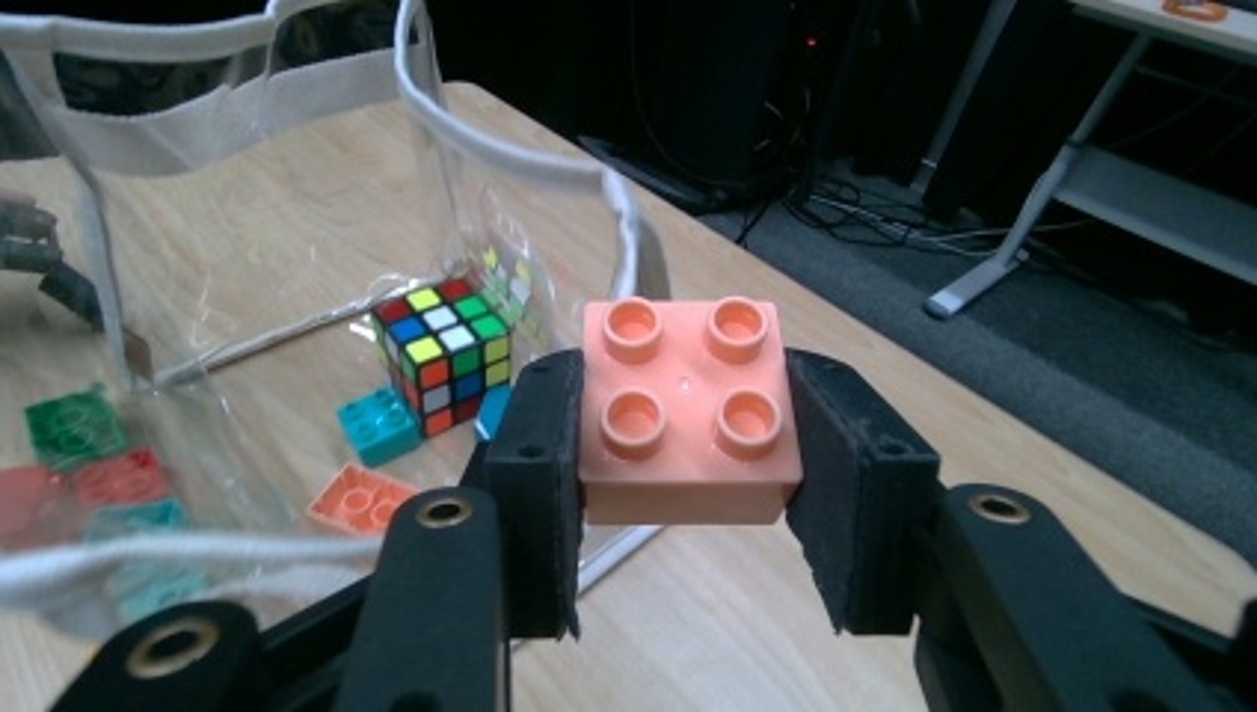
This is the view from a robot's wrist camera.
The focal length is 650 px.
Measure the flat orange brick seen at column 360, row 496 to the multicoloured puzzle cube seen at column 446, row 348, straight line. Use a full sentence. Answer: distance from the flat orange brick seen at column 360, row 496 to the multicoloured puzzle cube is roughly 3.2 inches
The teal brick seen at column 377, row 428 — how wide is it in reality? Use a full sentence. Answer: The width across the teal brick seen at column 377, row 428 works out to 1.3 inches.
